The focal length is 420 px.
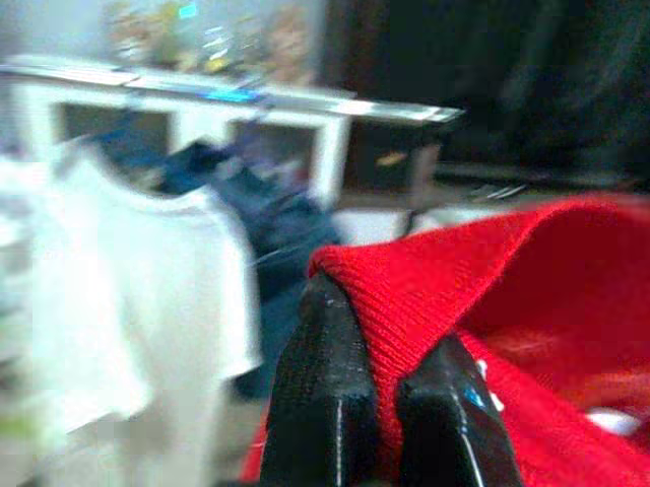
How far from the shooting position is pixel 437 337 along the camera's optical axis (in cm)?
6.3

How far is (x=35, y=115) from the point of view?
0.811 meters

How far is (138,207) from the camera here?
502mm

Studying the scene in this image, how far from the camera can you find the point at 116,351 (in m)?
0.489

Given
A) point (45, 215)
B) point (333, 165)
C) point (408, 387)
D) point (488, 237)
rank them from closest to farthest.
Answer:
point (408, 387) → point (488, 237) → point (45, 215) → point (333, 165)

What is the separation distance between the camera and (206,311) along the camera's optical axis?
494 mm

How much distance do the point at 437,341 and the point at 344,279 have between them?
18mm

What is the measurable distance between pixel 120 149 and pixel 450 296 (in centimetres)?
53.5

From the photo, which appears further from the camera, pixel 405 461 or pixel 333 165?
pixel 333 165

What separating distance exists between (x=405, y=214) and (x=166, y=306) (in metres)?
0.412

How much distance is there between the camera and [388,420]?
0.059 m

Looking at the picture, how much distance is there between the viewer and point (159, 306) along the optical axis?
20.62 inches

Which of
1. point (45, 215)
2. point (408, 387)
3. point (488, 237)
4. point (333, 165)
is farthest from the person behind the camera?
point (333, 165)

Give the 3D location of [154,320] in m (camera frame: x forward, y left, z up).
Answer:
(0.531, 0.222, -0.099)

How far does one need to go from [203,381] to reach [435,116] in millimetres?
512

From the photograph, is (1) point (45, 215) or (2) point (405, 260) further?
(1) point (45, 215)

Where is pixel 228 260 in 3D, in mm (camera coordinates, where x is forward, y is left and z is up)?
(474, 114, -19)

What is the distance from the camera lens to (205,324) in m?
0.497

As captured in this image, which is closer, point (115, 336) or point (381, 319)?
point (381, 319)

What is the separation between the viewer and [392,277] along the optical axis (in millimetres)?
70

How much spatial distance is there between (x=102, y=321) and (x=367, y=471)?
1.668ft

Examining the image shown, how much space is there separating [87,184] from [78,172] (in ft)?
0.071

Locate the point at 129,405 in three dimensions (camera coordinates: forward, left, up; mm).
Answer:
(488, 234, -192)
